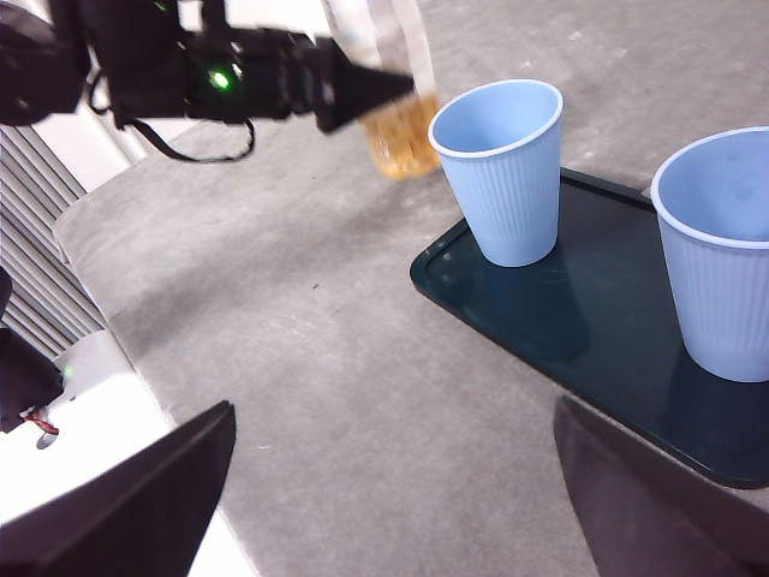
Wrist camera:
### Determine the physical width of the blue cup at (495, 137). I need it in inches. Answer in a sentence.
The blue cup at (495, 137) has a width of 2.8 inches.

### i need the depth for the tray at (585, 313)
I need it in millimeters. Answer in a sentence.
In this image, the depth of the tray at (585, 313) is roughly 344 millimeters.

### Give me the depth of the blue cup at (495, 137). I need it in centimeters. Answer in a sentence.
Along the camera's viewing axis, the blue cup at (495, 137) is 37.6 centimeters out.

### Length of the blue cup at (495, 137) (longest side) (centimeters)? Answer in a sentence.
In the real world, the longest dimension of the blue cup at (495, 137) is about 12.2 centimeters.

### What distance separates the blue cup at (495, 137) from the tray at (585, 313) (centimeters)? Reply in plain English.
Straight-line distance, the blue cup at (495, 137) to the tray at (585, 313): 13.4 centimeters.

